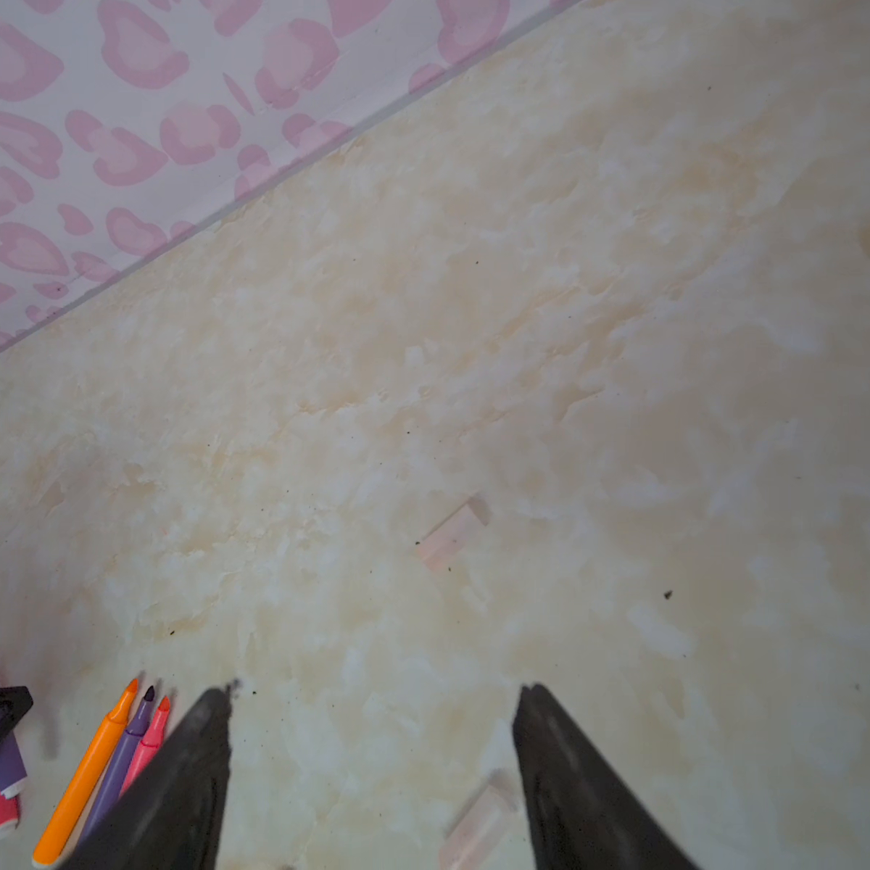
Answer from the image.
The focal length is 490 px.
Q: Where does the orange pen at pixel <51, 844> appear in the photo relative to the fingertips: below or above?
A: below
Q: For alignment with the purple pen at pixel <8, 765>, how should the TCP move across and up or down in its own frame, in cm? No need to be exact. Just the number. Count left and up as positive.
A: [+25, -25]
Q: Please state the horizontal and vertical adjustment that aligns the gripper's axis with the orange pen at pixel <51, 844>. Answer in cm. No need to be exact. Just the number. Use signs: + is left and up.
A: [+20, -28]
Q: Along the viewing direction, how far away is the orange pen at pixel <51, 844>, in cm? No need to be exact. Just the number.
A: 32
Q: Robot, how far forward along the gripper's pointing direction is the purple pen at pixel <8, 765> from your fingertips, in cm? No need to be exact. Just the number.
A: 15
